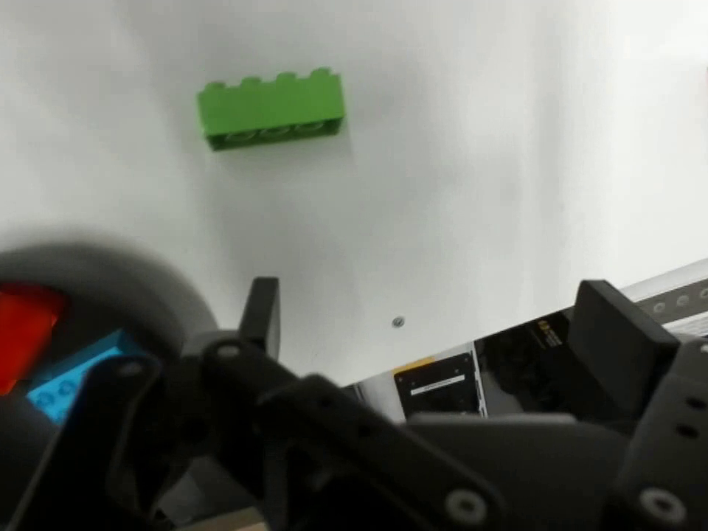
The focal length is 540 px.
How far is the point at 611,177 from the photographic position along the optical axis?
0.309 meters

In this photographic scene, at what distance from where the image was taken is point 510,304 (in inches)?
13.39

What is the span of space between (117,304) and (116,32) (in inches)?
5.16

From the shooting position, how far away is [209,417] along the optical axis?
0.112 m

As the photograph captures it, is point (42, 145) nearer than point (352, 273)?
Yes

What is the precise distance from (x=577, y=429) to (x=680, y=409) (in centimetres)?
1.6

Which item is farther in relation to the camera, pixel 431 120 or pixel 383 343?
pixel 383 343

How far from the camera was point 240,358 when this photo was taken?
0.363 feet

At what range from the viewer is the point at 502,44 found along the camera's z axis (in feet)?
0.868

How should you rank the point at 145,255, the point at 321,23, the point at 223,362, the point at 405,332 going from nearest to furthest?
the point at 223,362 → the point at 321,23 → the point at 145,255 → the point at 405,332

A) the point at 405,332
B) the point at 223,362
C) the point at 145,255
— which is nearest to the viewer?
the point at 223,362

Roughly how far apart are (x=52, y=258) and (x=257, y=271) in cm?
10.7

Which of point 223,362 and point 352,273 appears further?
point 352,273

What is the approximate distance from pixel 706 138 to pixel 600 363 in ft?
0.734

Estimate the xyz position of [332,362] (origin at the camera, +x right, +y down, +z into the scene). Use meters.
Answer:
(-0.013, 0.061, 0.339)

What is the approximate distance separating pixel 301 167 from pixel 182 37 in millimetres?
81

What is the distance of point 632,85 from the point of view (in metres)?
0.285

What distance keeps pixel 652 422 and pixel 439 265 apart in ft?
0.758

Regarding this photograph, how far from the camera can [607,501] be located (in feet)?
0.251

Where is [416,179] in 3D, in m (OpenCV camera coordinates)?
(0.033, -0.046, 0.290)

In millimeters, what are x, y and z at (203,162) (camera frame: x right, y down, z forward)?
(-75, -51, 266)

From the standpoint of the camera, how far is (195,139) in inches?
10.25

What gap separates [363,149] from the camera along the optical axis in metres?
0.277
